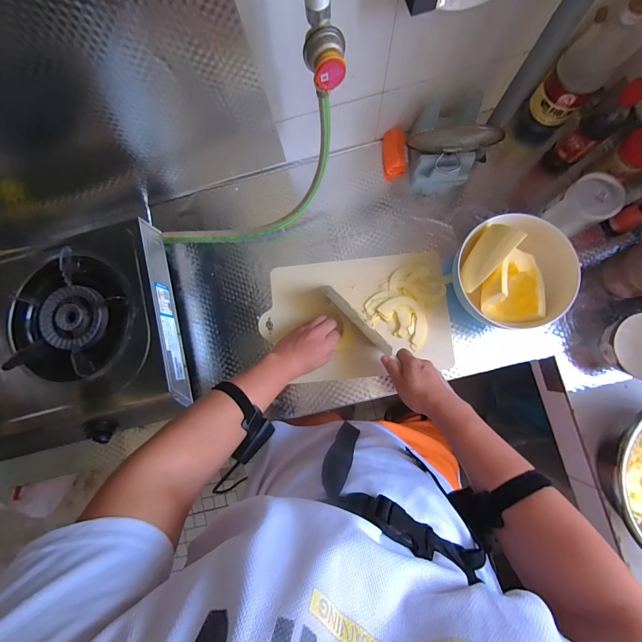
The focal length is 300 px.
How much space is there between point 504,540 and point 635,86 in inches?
26.76

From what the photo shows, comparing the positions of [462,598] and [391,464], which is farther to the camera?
[391,464]

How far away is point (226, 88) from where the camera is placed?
0.780 metres

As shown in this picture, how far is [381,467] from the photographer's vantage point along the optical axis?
0.378m

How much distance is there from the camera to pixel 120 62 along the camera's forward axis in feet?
2.363

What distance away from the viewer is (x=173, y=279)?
0.630 m

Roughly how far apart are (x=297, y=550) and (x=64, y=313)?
0.583m

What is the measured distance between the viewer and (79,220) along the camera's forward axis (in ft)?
2.220

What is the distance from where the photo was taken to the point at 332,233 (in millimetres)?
810

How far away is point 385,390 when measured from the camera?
1.941 ft

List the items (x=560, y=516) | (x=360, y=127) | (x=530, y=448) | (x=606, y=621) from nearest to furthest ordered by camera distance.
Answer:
(x=606, y=621) → (x=560, y=516) → (x=360, y=127) → (x=530, y=448)

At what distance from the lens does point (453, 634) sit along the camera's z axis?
0.615ft

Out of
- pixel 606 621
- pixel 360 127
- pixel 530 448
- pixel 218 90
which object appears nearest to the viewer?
pixel 606 621

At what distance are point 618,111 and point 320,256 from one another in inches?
24.20

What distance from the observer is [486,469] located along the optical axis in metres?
0.363

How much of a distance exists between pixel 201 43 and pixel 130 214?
0.433 m

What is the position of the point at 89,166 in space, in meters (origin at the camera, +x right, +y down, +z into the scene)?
(-0.571, -0.383, 0.752)

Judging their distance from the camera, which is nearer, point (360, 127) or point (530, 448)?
point (360, 127)

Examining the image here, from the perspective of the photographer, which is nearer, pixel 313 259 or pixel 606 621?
pixel 606 621

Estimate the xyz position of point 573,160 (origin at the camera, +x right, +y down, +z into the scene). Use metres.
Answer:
(0.484, -0.307, 0.583)

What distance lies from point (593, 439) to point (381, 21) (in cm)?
75.4

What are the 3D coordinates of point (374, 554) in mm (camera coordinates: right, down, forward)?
(40, 171, 223)

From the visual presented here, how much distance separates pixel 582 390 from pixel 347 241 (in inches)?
23.54
